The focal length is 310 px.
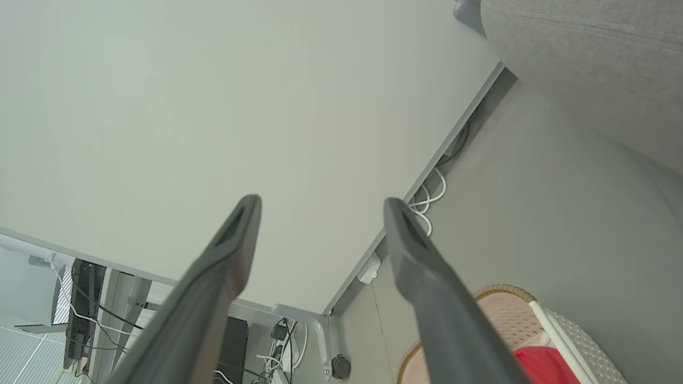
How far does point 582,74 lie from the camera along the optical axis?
0.26 meters

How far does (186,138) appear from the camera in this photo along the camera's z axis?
27.11 inches

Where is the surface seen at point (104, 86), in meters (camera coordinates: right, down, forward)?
(-0.495, -0.221, 0.608)

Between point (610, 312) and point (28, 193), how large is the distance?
118.7 cm

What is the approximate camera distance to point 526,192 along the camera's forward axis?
62.3 centimetres

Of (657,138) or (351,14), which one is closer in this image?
(657,138)

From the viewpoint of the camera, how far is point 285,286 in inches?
37.85

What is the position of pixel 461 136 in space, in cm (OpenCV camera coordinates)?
(32.2, -15.0, 85.4)

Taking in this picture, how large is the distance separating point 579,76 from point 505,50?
4.85 inches

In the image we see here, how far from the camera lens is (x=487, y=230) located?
2.201ft

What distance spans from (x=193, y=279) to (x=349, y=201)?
2.515 feet

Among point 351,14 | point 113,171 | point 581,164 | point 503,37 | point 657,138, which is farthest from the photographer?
point 113,171

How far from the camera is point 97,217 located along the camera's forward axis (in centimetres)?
75.6

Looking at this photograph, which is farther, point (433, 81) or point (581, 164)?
point (433, 81)

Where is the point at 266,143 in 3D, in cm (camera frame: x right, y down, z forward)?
(-17.8, -11.4, 72.2)

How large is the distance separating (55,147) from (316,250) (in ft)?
2.25

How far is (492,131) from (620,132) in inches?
18.95

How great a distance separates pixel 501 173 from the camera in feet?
2.27

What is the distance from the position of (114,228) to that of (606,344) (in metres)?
1.03

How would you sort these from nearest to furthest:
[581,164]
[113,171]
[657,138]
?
1. [657,138]
2. [581,164]
3. [113,171]

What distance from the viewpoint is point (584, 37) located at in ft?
0.77

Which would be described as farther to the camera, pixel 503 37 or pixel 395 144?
pixel 395 144

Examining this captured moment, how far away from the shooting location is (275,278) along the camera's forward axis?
0.94 metres
